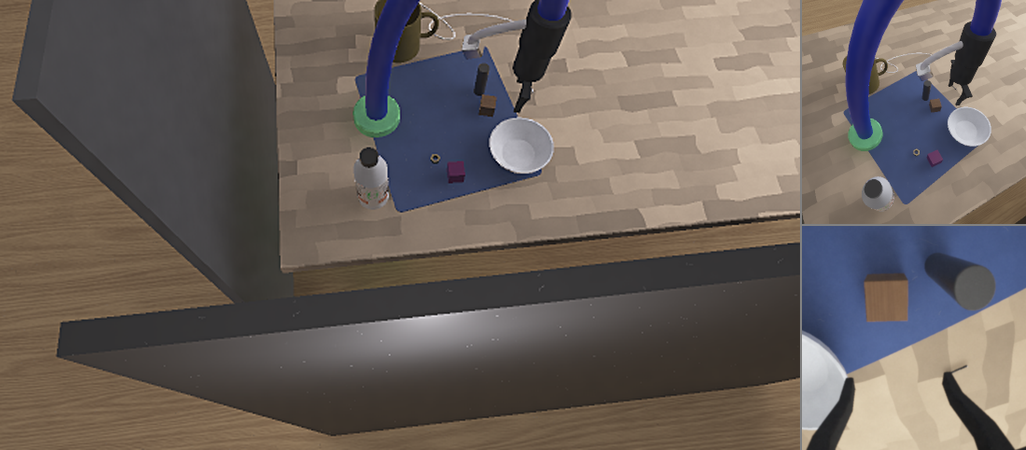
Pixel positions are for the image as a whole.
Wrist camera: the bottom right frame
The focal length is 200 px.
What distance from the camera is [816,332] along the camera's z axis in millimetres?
166

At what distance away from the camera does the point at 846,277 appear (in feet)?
0.485

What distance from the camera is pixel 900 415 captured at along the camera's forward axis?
0.749 feet

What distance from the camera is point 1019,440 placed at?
307 mm

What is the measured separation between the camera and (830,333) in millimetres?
168

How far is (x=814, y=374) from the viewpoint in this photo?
0.593 ft

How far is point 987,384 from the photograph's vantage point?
0.223 meters

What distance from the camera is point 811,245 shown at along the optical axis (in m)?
0.132

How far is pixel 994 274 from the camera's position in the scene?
0.162 m
